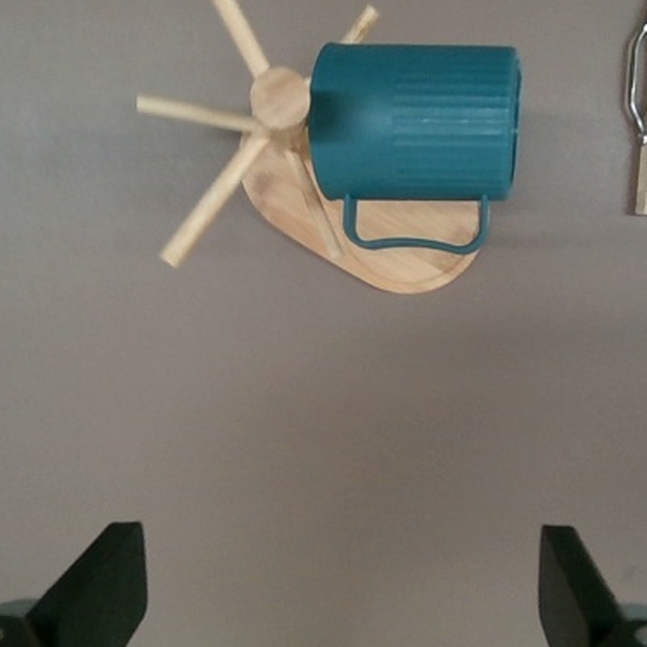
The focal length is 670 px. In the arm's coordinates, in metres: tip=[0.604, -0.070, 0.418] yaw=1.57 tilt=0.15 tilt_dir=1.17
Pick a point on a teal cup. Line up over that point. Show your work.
Teal cup: at (410, 121)
Going straight down, the gripper lands at: (305, 315)
Error right in the image ~ 0.050 m
Error up in the image ~ 0.128 m
Image right, in the arm's axes = (cos(yaw), sin(yaw)) = (cos(1.57), sin(1.57)) = (0.001, 1.000)
Image up, in the arm's axes = (-sin(yaw), cos(yaw)) = (-1.000, 0.001)
Move = error right * image right + error up * image up = 0.050 * (0.001, 1.000) + 0.128 * (-1.000, 0.001) = (-0.128, 0.050) m
Target = tip + move = (0.604, -0.070) + (-0.128, 0.050) = (0.476, -0.020) m
Length of the move = sqrt((-0.128)**2 + 0.050**2) = 0.137 m
Lined up already (within 0.02 m)? 0.137 >= 0.02, so no
